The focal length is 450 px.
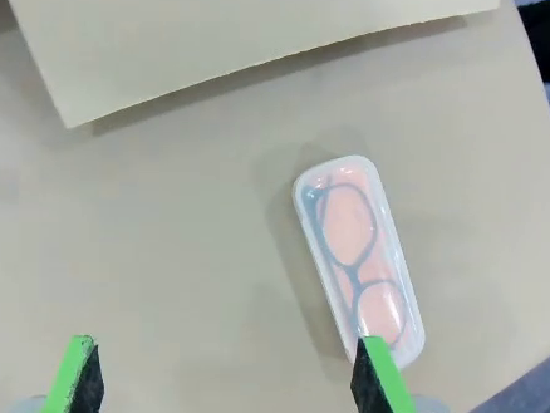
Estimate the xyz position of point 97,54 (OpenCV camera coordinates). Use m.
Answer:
(-0.101, -0.088, 0.237)

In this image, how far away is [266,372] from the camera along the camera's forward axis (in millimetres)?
321

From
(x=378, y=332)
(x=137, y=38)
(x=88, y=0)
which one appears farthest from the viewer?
(x=378, y=332)

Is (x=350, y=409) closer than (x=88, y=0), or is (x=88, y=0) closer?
(x=88, y=0)

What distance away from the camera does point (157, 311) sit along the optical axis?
0.301 metres

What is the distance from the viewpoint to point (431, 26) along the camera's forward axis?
33.2 centimetres

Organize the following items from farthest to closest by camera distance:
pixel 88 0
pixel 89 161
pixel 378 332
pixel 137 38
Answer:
1. pixel 378 332
2. pixel 89 161
3. pixel 137 38
4. pixel 88 0

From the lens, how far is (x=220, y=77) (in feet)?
0.983

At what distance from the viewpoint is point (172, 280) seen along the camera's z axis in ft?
0.989

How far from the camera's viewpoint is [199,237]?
30.3cm

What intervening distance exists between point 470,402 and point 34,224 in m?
0.397

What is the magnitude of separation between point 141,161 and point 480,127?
0.268 meters

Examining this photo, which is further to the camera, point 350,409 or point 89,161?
point 350,409

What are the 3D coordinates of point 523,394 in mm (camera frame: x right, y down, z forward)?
(988, 727, 1499)

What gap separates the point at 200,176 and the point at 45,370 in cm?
18.2

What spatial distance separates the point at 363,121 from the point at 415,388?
225 millimetres

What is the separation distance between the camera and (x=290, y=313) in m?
0.321

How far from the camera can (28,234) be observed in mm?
278

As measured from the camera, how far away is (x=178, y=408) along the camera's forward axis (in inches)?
12.14

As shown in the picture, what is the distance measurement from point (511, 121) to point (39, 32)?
364 mm

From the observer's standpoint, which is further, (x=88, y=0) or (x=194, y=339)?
(x=194, y=339)

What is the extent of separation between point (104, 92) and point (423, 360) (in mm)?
316

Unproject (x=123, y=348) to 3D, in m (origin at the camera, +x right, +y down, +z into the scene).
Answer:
(-0.107, 0.099, 0.297)
